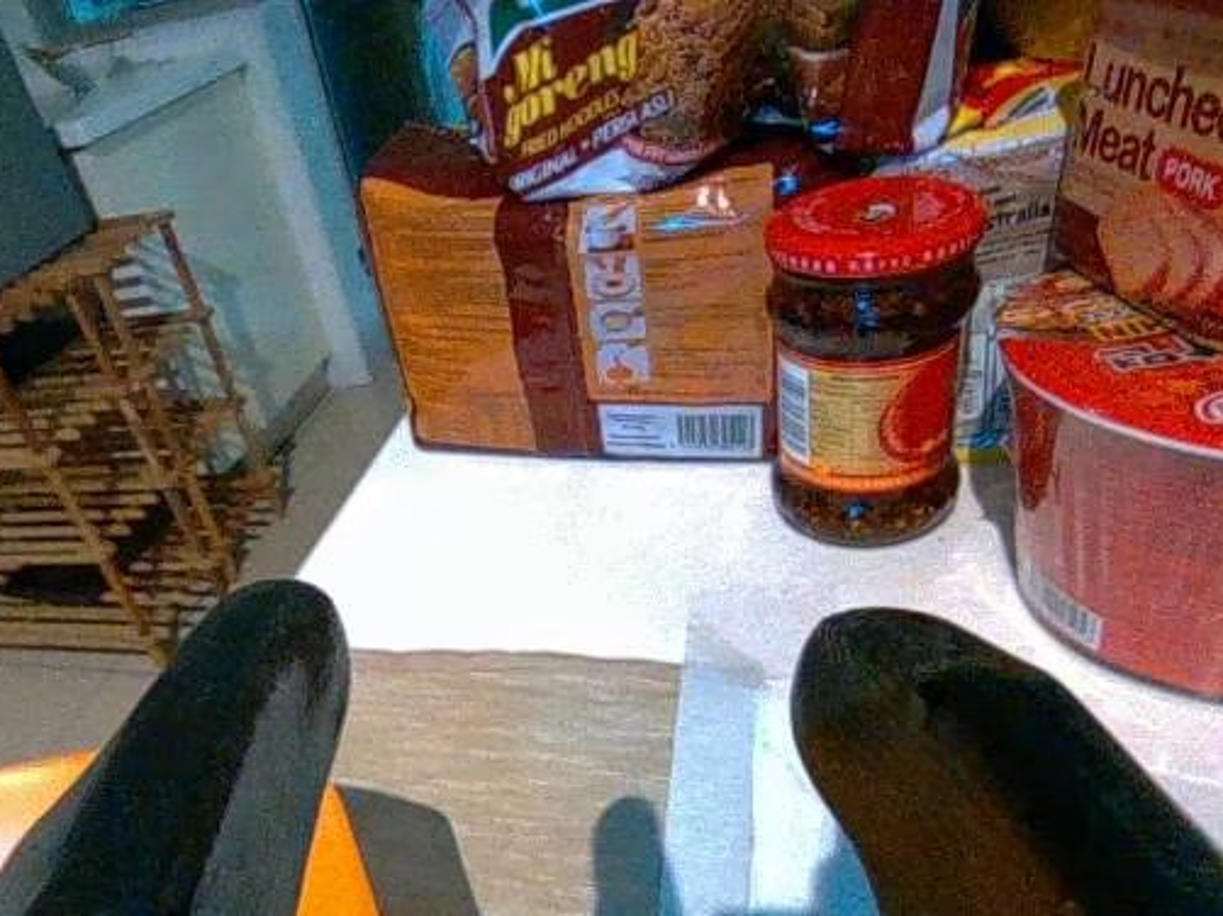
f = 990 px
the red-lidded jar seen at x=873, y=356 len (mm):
111
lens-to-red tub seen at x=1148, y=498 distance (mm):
225
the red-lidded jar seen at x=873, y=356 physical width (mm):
52
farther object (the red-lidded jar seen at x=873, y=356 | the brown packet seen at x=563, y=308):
brown packet
